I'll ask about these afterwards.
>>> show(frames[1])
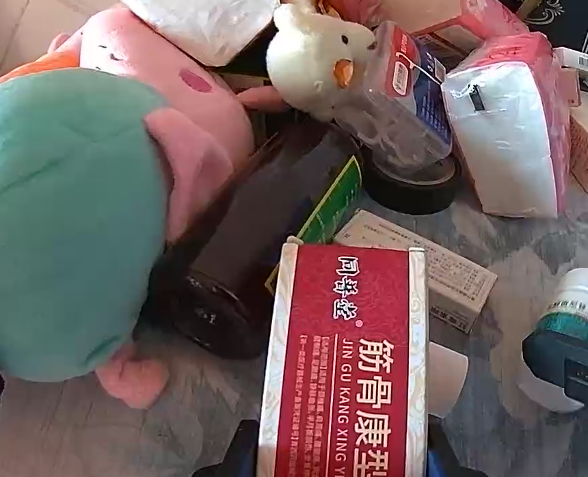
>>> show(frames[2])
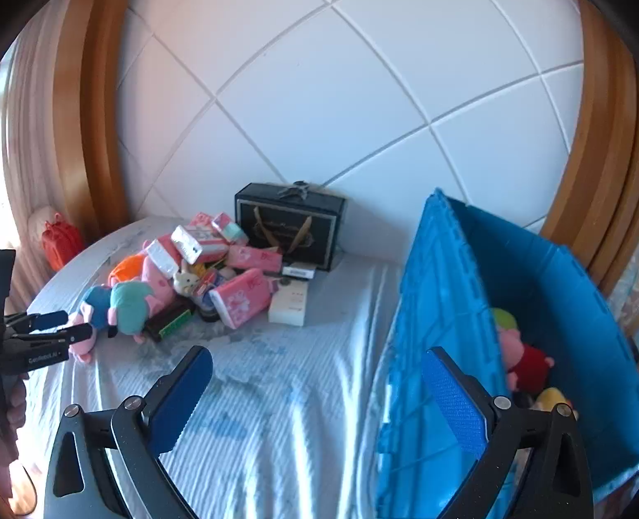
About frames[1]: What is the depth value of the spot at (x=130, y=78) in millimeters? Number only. 153
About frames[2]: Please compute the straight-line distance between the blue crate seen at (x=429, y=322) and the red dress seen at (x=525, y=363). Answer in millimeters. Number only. 318
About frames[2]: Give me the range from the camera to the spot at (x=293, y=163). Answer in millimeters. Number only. 673
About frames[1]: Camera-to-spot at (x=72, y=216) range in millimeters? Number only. 104
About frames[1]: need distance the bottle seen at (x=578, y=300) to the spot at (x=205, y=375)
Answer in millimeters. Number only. 153
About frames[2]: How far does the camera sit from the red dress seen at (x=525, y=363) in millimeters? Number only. 353
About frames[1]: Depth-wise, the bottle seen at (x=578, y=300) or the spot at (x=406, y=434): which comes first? spot at (x=406, y=434)
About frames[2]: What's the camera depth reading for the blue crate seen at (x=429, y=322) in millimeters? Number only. 278
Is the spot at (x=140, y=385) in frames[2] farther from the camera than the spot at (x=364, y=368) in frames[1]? Yes.
